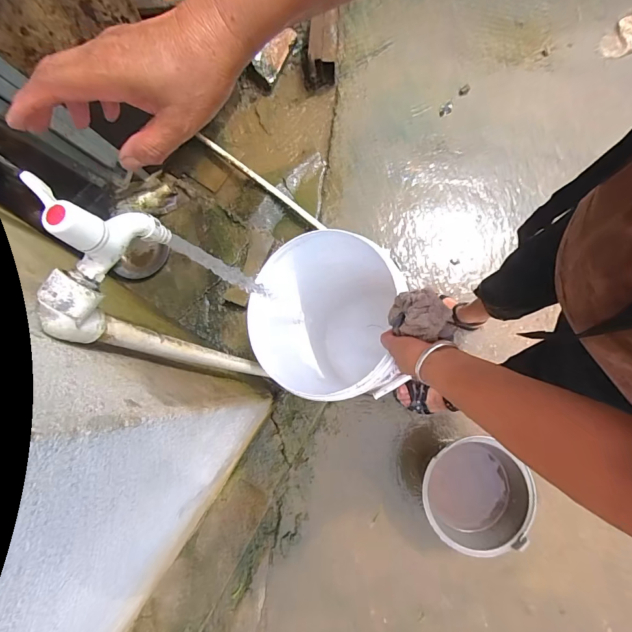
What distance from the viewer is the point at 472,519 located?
1028mm

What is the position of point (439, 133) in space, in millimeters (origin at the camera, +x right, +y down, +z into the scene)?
(438, -648, 1309)

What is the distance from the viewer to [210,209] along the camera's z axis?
1090 millimetres

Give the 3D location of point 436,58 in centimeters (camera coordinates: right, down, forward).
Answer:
(43.6, -93.0, 133.2)

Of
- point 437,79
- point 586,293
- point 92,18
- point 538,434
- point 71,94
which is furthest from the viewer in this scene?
point 437,79

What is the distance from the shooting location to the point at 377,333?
0.874 meters

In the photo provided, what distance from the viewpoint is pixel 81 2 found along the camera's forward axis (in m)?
0.720

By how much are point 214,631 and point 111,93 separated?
52.39 inches

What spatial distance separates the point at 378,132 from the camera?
129.4 centimetres

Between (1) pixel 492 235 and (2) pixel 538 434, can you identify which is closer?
(2) pixel 538 434

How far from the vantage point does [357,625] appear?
1073 millimetres

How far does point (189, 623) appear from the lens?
972 mm

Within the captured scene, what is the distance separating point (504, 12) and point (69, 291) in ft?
5.752

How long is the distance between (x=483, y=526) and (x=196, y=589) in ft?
2.596

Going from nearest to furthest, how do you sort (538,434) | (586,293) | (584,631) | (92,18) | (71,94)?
1. (71,94)
2. (538,434)
3. (586,293)
4. (92,18)
5. (584,631)

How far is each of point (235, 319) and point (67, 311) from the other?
2.482 ft

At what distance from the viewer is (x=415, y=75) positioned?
1347mm

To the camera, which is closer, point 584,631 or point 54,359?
point 54,359

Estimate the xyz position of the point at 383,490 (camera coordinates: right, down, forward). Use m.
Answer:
(0.209, 0.542, 1.143)

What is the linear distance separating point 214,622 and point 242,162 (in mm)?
1413

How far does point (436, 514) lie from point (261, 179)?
45.76 inches

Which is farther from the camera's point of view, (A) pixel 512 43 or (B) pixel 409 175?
(A) pixel 512 43

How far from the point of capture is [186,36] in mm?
235
